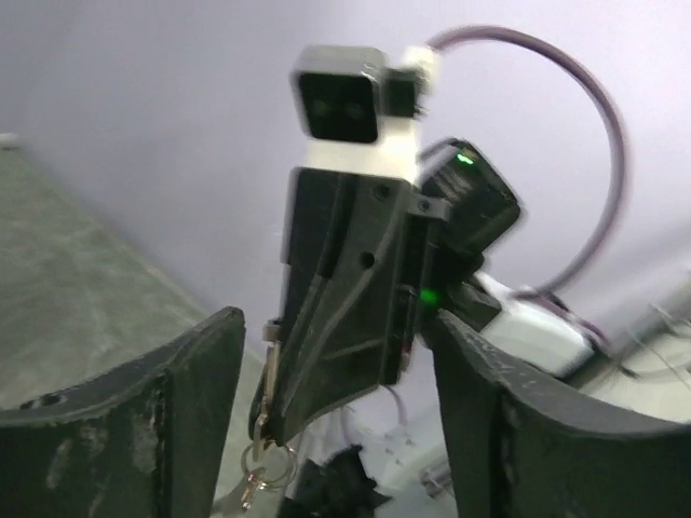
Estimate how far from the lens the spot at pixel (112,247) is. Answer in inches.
30.8
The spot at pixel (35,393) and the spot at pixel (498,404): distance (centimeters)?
59.0
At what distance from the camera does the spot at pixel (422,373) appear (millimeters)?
879
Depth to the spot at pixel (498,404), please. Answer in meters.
0.080
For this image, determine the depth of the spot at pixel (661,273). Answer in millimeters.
755
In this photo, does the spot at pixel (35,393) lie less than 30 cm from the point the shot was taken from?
No
